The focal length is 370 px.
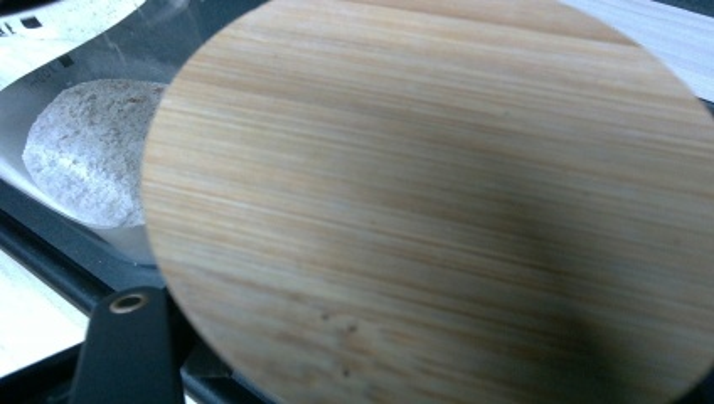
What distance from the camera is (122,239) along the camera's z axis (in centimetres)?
10.5

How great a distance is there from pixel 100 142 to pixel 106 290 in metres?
0.048

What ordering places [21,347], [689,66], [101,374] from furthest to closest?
1. [689,66]
2. [21,347]
3. [101,374]

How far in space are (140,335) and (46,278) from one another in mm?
80

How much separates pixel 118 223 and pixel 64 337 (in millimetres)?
55

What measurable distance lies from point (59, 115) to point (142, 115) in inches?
0.85

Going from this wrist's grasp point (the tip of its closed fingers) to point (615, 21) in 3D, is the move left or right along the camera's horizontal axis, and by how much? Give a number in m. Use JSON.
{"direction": "right", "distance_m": 0.160}

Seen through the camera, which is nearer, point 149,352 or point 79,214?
point 149,352

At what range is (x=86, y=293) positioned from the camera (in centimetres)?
11.3

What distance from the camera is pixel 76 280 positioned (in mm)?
116

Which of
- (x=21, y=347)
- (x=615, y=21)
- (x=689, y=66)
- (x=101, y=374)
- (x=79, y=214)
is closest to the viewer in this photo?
(x=101, y=374)

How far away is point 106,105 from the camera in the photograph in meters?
0.114

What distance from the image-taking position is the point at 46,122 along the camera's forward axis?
10.5cm

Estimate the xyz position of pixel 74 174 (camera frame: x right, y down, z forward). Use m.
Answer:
(-0.077, -0.008, 0.100)

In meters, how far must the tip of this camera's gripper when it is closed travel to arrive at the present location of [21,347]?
0.125

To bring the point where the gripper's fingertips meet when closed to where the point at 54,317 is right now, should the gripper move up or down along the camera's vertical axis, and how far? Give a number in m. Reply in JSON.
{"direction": "down", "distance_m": 0.033}

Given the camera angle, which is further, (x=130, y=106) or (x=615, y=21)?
(x=615, y=21)

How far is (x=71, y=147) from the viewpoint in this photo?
10.3cm

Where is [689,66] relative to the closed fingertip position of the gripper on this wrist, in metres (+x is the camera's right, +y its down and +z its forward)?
(0.186, -0.086, 0.101)

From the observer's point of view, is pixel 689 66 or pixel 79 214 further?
pixel 689 66

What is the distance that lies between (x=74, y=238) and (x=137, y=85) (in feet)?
0.190

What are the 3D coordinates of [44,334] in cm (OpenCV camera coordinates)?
(-10.4, 4.4, 12.1)

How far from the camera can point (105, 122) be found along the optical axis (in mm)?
111

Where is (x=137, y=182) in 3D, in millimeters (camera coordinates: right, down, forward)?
(-63, -5, 104)

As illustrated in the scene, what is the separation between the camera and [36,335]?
0.121 meters

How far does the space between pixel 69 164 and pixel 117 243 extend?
2.5cm

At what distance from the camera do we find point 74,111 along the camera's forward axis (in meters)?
0.110
